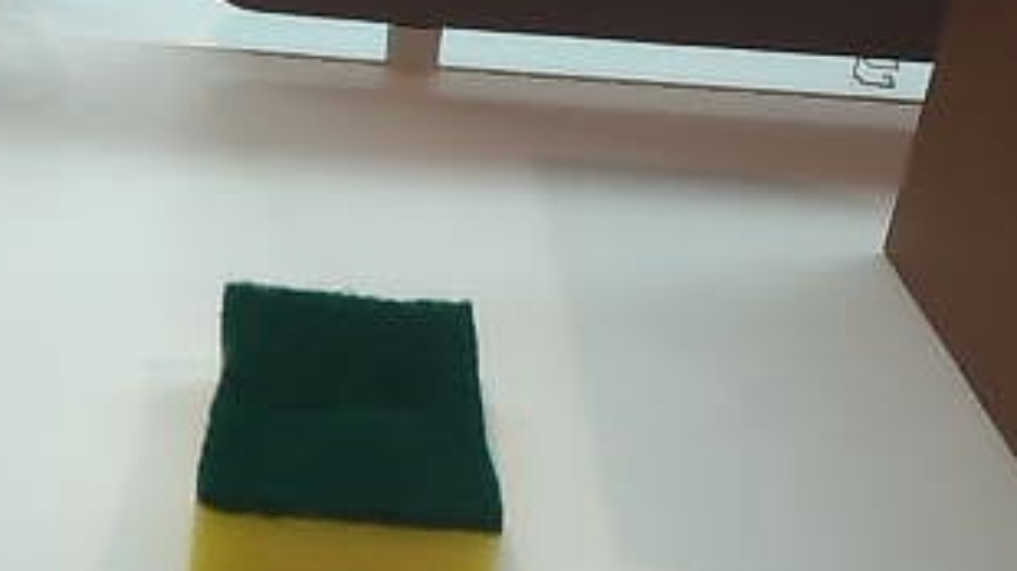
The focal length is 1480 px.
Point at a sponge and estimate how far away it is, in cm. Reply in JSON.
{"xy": [349, 480], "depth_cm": 33.8}
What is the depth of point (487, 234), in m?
0.520
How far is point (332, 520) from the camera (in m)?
0.326
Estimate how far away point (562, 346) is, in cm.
45.7
